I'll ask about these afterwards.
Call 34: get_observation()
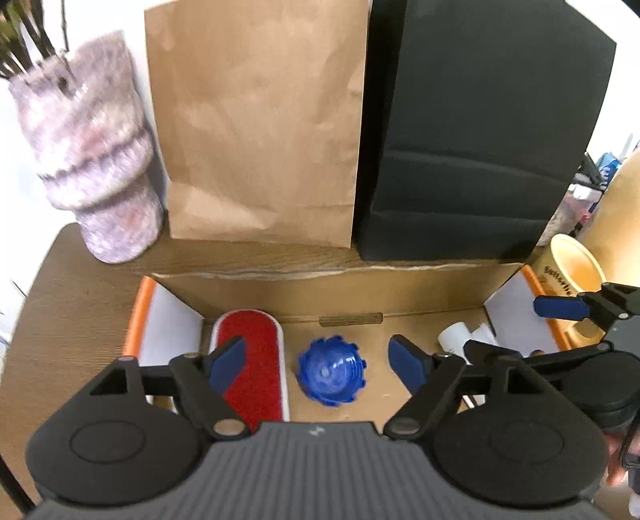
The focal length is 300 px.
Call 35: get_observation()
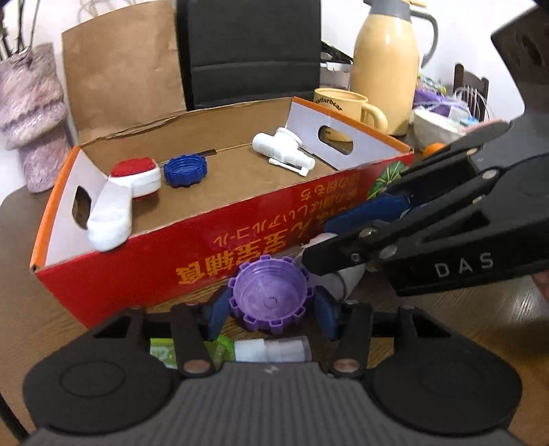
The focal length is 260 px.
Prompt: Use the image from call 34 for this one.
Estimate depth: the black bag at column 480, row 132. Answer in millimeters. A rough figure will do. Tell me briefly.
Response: 219 mm or so.

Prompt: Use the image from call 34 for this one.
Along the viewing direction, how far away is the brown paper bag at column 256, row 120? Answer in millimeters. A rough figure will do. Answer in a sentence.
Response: The brown paper bag at column 256, row 120 sits about 239 mm away.

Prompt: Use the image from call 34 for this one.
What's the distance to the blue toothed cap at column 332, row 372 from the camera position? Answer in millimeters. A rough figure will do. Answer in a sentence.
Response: The depth is 217 mm.

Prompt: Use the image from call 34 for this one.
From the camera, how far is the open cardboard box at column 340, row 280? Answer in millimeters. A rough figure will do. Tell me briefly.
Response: Depth: 229 mm.

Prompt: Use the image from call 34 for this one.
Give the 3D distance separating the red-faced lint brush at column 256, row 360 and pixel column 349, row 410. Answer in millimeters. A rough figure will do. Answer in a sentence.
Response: I get 85 mm.

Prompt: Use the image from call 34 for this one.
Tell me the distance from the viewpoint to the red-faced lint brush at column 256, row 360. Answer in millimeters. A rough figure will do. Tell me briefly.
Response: About 199 mm from the camera.

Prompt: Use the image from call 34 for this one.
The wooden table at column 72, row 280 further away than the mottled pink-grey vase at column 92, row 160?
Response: yes

